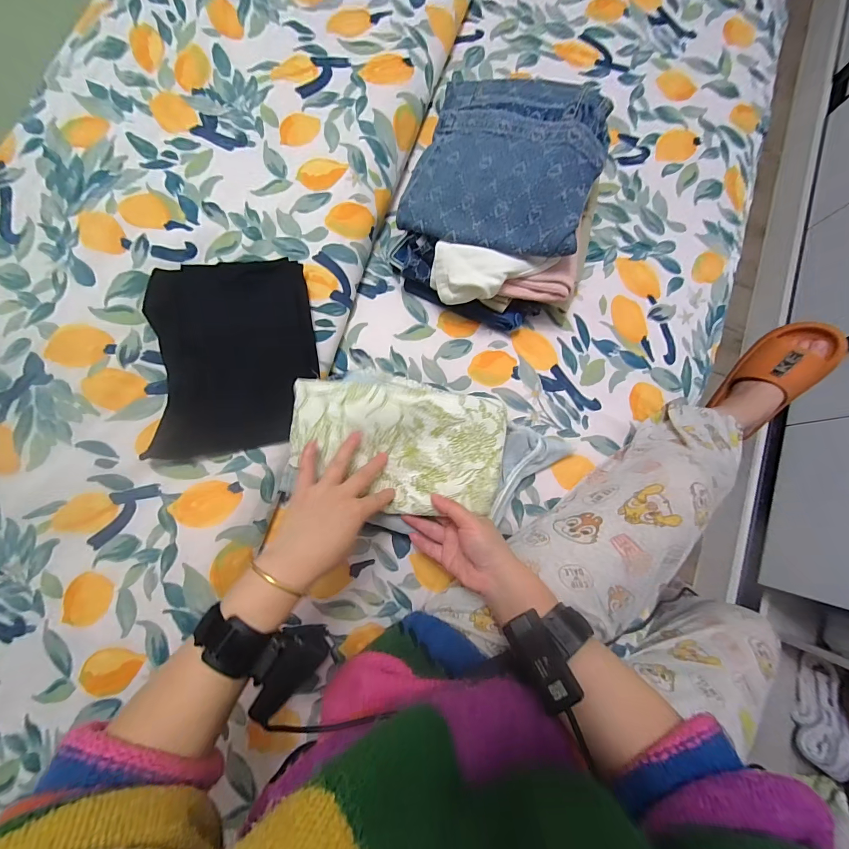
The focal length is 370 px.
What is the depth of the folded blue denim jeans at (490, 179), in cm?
47.0
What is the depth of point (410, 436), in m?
0.41
